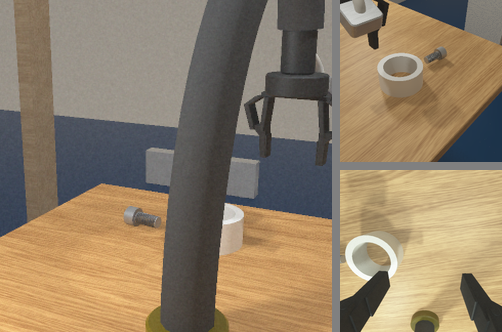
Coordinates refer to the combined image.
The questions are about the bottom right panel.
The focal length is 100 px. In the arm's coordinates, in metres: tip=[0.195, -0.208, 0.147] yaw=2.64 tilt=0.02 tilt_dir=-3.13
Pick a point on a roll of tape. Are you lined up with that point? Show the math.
Roll of tape: pixel (363, 259)
Spot straight below the gripper: (428, 241)
Error right in the picture ~ -0.148 m
Error up in the picture ~ -0.036 m
Picture right, in the arm's axes = (cos(yaw), sin(yaw)) = (cos(2.64), sin(2.64)) = (-0.877, 0.481)
Picture up, in the arm's axes = (-sin(yaw), cos(yaw)) = (-0.481, -0.877)
Move = error right * picture right + error up * picture up = -0.148 * (-0.877, 0.481) + (-0.036) * (-0.481, -0.877) = (0.147, -0.040) m
Target = tip + move = (0.195, -0.208) + (0.147, -0.040) = (0.342, -0.248) m
Distance to move = sqrt(0.147**2 + (-0.040)**2) = 0.152 m
Lined up (within 0.02 m)? 0.152 >= 0.02, so no
